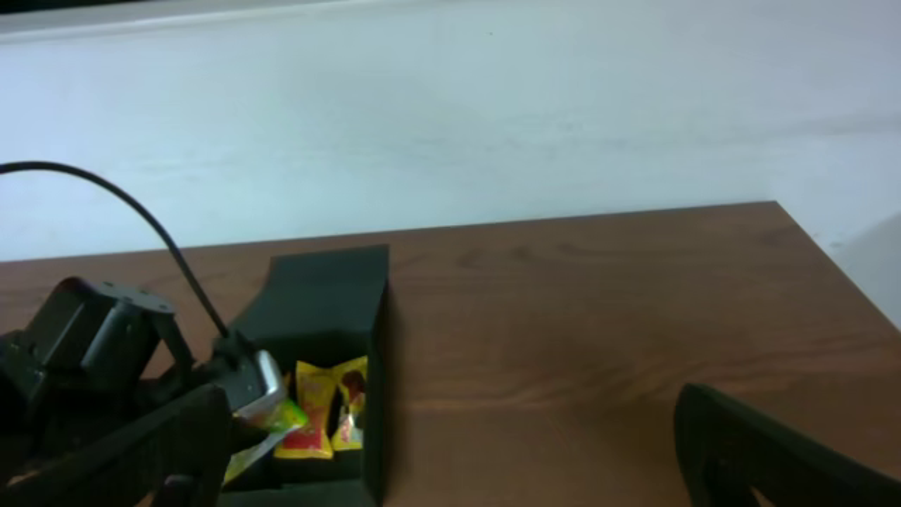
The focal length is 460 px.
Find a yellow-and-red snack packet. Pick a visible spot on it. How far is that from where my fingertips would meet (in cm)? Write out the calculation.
Where the fingertips would meet: at (445, 419), depth ≈ 9.5 cm
Yellow-and-red snack packet: at (348, 373), depth ≈ 55.9 cm
Forward = object depth - fingertip depth = 55.9 - 9.5 = 46.4 cm
Right of the fingertips ≈ -12.0 cm
Down from the fingertips ≈ 11.5 cm
Total distance = sqrt(forward^2 + right^2 + down^2) = sqrt(46.4^2 + (-12.0)^2 + 11.5^2) = 49.3 cm
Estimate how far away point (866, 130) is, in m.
0.723
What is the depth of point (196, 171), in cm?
75.0
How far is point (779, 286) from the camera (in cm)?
65.3
